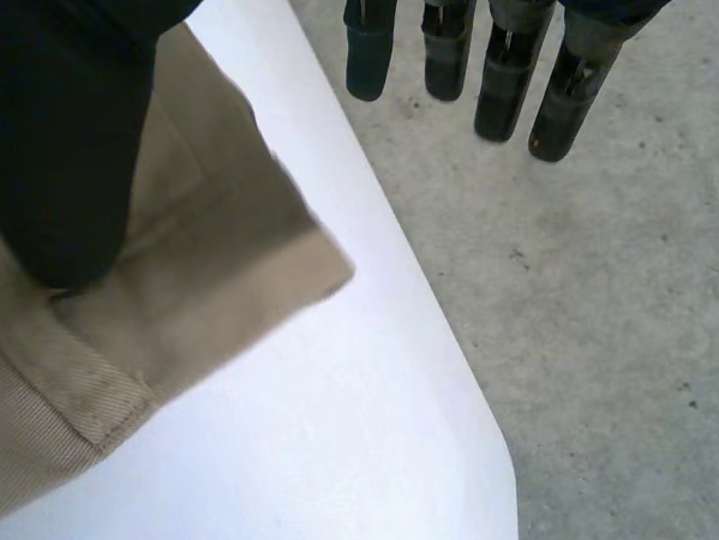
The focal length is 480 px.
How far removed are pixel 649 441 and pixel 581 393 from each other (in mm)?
92

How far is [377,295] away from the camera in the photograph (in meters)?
0.406

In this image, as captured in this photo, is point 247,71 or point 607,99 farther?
point 607,99

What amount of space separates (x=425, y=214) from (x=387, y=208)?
0.047m

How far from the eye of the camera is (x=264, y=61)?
38.9 centimetres

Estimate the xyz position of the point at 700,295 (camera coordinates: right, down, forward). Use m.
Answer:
(0.356, 0.027, 0.494)

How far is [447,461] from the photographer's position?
0.396 m

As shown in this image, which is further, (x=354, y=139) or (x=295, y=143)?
(x=354, y=139)

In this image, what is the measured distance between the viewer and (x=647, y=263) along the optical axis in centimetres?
50.1

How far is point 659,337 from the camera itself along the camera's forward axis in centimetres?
51.6

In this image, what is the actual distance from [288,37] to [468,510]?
47.4 cm

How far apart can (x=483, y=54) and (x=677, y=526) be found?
23.06 inches

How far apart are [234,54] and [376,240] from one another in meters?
0.211

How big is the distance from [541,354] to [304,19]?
475mm

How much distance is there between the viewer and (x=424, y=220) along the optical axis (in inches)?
21.81

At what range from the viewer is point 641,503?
22.29 inches

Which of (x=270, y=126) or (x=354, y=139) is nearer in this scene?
(x=270, y=126)

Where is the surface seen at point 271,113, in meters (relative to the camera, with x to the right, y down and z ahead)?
(-0.066, -0.119, 0.355)

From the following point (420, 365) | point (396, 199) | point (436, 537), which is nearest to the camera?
point (436, 537)

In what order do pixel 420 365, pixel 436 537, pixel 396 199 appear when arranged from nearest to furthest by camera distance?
pixel 436 537 → pixel 420 365 → pixel 396 199

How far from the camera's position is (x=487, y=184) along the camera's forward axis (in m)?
0.524

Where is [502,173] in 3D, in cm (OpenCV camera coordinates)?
(15.6, -10.6, 51.8)

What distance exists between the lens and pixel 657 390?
1.738 ft
